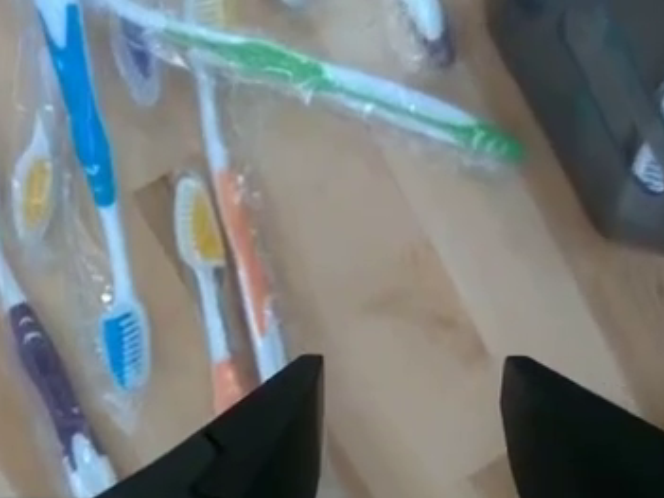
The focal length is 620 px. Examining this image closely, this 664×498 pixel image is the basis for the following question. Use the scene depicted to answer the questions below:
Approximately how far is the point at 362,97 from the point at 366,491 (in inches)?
5.74

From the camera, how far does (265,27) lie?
0.22 m

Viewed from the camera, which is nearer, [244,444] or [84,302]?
[244,444]

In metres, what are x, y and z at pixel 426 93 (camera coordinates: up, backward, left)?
(0.058, -0.230, -0.035)

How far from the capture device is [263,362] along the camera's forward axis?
0.734 feet

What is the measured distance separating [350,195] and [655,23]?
13.7 centimetres

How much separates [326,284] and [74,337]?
3.59 inches

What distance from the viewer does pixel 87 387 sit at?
220 mm

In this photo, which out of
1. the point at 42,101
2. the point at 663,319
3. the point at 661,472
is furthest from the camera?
the point at 663,319

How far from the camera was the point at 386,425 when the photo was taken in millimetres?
231

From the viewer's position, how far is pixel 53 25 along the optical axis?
0.19 metres

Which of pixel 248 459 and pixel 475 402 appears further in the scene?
pixel 475 402

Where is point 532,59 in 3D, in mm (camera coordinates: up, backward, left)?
(67, -219, -72)

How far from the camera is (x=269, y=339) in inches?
8.82

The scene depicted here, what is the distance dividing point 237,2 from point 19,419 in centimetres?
16.7

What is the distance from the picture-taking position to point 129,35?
20.9 cm

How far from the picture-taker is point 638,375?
0.24 m

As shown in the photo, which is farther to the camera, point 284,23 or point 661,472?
point 284,23

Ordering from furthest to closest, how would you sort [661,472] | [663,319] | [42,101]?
1. [663,319]
2. [42,101]
3. [661,472]

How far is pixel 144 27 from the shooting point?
0.20 m

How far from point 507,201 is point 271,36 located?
106 mm

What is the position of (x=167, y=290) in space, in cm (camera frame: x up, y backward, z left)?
(-1.5, -22.2, 5.9)

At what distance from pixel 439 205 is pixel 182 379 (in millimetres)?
114
